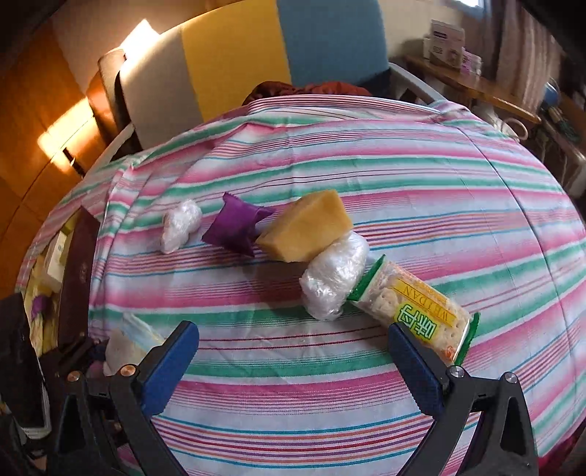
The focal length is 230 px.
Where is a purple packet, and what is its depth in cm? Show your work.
Pixel: (233, 230)
Edges: (226, 249), (247, 202)
Size in pixels = sqrt((247 - 226)^2 + (249 - 202)^2) = 51 px
Actual size: about 4.6 cm
Depth = focal length * actual size / size in pixels = 230 * 4.6 / 51 = 20.7 cm
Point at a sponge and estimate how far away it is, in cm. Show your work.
Pixel: (312, 222)
Edges: (268, 255), (341, 201)
Size in pixels = sqrt((341 - 268)^2 + (255 - 201)^2) = 91 px
Actual size: about 6.6 cm
Depth = focal length * actual size / size in pixels = 230 * 6.6 / 91 = 16.7 cm
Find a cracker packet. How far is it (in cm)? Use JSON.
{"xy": [387, 293], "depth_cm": 15.1}
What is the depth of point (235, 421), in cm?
13.2
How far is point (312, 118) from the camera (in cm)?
31.6
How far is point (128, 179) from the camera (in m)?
0.326
